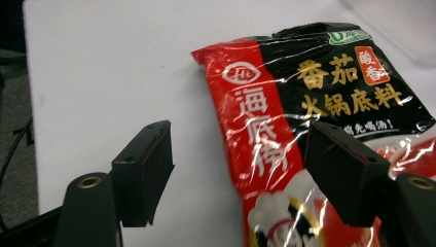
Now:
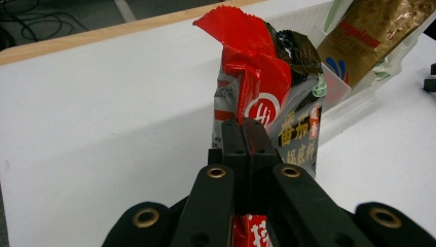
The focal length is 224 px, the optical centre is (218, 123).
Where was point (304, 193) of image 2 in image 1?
on the gripper
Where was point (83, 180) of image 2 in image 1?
[127, 124]
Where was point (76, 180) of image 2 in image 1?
[118, 123]
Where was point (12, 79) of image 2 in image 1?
[52, 12]
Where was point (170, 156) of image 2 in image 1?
hidden
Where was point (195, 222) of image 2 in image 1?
on the gripper
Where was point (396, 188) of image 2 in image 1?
out of view
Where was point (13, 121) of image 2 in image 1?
[51, 55]
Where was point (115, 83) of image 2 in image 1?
[166, 11]
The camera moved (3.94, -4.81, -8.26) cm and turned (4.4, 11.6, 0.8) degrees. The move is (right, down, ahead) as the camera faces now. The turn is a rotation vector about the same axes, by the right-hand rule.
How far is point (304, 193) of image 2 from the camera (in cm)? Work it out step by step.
Same point in image 1: it moves with the camera, so can't triangulate
Estimated depth ≈ 6.2 cm
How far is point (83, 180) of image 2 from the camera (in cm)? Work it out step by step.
Same point in image 1: (127, 124)
Lens distortion: small
Without the rotation = (127, 124) rotated by (-4.4, -11.6, -0.8) degrees = (68, 144)
Parallax in y = 144 - 180 = -36 px
Pixels from centre = 144 - 123 = 21 px
Depth = (focal length × move down - pixels from centre × move ahead) / parallax = (224 × (-4.81) - 21 × (-8.26)) / (-36) = (-1077.44 - (-173.46)) / (-36) = -903.98 / (-36) = 25.1 cm
